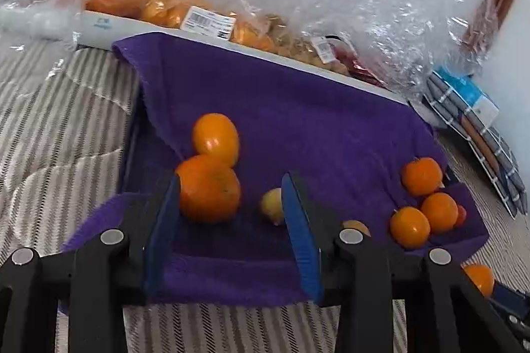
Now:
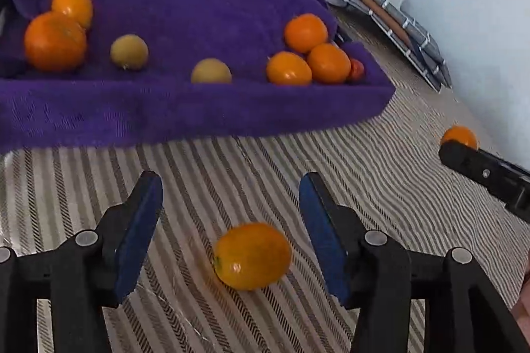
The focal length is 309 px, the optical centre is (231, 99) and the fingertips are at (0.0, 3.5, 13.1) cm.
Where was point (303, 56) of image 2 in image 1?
[419, 203]
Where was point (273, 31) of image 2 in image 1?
[392, 170]
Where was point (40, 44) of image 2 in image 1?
[197, 197]
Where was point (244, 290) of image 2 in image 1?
out of view
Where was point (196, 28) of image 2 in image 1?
[329, 167]
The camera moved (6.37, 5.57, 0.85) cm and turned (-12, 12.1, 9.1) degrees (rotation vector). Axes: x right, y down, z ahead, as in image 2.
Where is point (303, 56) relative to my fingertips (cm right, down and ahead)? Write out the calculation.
Same point in image 1: (419, 203)
Lens distortion: too large to triangulate
Depth ≈ 28.7 cm
Right of the camera ≈ 6.9 cm
Down from the camera ≈ -4.1 cm
From the fingertips = (right, down, depth) − fingertips = (6.9, -4.1, 28.7) − (0.0, 3.5, 13.1) = (6.9, -7.6, 15.6) cm
Would closing now pinch that exact spot? no
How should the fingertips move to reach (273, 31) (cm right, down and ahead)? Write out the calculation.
Same point in image 1: (392, 170)
Lens distortion: too large to triangulate
Depth ≈ 29.9 cm
Right of the camera ≈ 4.2 cm
Down from the camera ≈ -6.8 cm
From the fingertips = (right, down, depth) − fingertips = (4.2, -6.8, 29.9) − (0.0, 3.5, 13.1) = (4.2, -10.3, 16.8) cm
Would closing now pinch that exact spot? no
